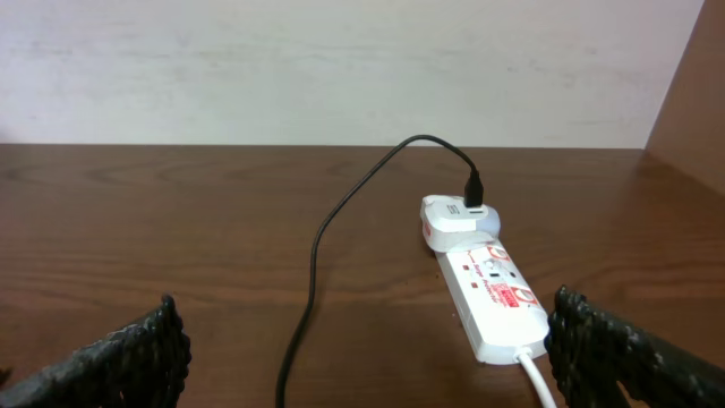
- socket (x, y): column 487, row 288
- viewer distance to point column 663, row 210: 48.2 centimetres
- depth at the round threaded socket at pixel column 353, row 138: can't see any round threaded socket
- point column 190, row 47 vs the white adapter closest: the white adapter
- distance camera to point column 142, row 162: 54.8 centimetres
